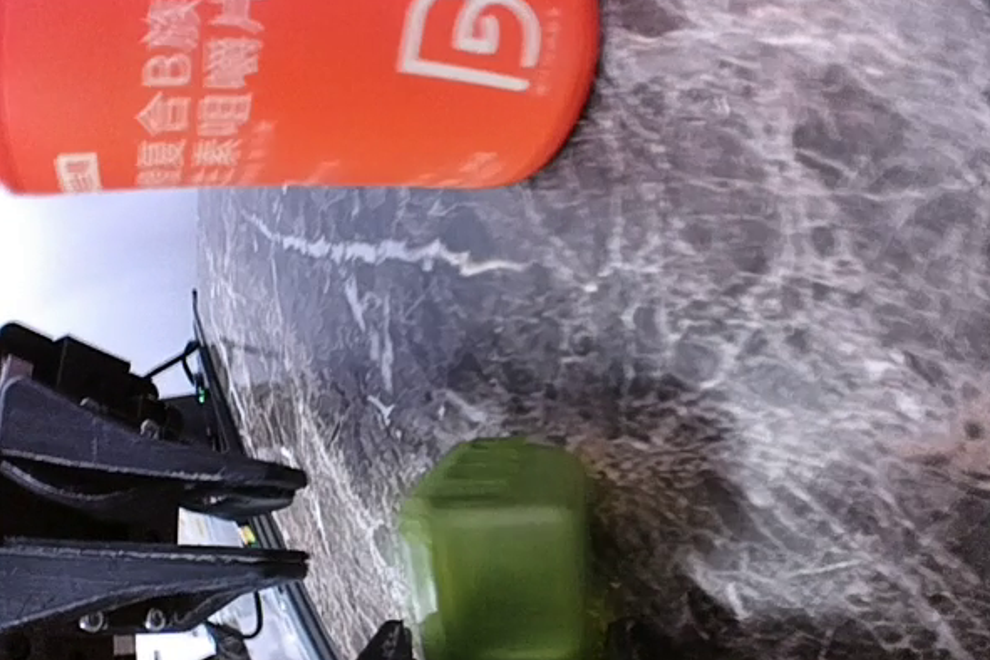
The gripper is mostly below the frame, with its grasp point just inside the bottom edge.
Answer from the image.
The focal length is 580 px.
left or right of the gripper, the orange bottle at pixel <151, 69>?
Left.

